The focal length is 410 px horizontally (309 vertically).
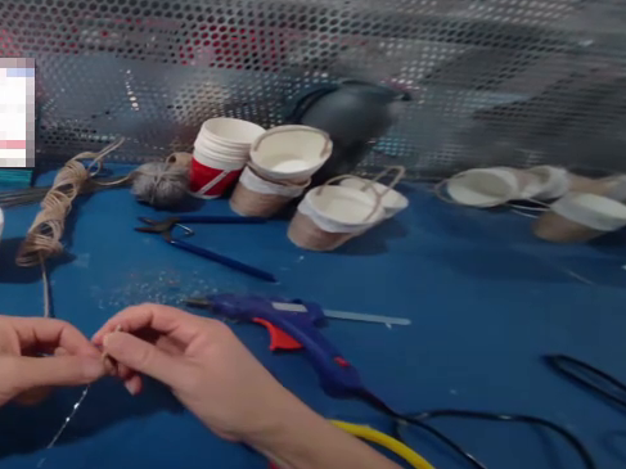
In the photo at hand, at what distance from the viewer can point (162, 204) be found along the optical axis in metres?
0.48

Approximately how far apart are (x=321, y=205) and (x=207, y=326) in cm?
31.4

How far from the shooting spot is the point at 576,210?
0.75m

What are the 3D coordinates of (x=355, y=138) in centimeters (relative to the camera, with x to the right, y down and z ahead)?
(4.2, -14.3, 55.4)

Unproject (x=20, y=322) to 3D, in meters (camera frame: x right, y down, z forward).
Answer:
(-0.148, 0.070, 0.195)

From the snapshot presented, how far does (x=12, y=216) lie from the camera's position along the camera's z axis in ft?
1.19

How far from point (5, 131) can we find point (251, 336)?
1.501 feet

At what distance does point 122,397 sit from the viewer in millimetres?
278

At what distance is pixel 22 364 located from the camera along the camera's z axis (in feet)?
0.55

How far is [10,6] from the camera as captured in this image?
0.32m

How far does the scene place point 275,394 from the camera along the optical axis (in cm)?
24.0

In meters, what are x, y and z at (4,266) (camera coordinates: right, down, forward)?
(-0.258, 0.044, 0.313)

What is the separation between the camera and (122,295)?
35.6 cm

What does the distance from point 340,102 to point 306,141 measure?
0.06m

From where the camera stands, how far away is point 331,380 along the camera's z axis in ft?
1.21
